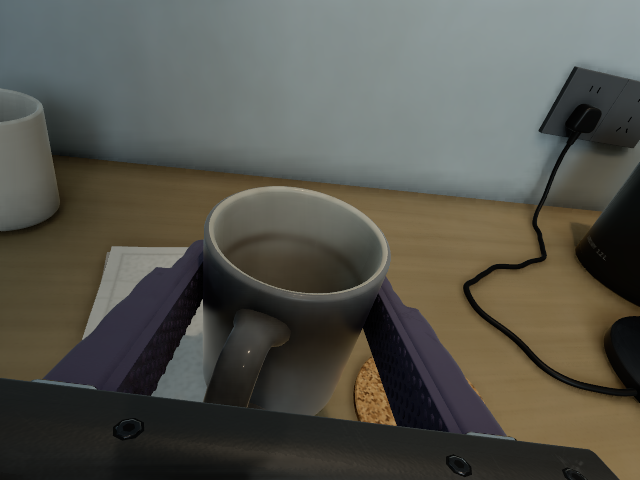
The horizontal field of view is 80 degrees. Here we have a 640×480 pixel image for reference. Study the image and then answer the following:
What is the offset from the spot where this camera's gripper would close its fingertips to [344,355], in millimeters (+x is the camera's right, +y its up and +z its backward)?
(28, -33, 35)

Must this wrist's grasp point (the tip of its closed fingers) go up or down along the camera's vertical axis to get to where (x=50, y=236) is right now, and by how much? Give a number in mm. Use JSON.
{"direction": "up", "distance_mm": 22}

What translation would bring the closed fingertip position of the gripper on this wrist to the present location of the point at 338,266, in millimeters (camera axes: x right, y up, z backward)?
(27, 5, -1)

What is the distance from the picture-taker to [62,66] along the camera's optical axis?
385 mm

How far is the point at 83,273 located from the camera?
30.5 cm

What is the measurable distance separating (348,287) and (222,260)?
0.274ft

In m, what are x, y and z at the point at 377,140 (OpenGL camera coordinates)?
(0.075, 0.129, -0.497)

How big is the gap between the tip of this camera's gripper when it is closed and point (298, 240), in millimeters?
20

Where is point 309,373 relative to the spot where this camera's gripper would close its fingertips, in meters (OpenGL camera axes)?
(0.013, -0.038, 0.044)

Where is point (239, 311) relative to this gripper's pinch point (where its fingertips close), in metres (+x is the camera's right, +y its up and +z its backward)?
(-0.013, -0.007, 0.065)

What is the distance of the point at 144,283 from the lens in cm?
13.7

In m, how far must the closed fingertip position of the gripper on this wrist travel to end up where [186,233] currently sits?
0.202

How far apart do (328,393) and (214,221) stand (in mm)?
102

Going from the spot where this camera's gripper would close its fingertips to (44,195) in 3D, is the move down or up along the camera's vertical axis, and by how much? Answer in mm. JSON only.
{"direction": "up", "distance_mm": 58}

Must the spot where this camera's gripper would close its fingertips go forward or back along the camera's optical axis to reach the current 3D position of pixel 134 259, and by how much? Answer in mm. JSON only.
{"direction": "forward", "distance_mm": 107}

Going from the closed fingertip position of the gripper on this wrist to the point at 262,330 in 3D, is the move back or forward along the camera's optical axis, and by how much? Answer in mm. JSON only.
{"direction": "back", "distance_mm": 76}

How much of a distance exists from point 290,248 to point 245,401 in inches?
4.09

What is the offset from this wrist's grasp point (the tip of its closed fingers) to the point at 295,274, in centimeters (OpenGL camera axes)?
(0.3, -0.1, -1.8)

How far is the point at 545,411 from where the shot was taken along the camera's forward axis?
0.293 metres

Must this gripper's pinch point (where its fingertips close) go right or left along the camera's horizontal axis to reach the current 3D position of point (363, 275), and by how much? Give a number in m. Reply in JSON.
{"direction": "right", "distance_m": 0.038}
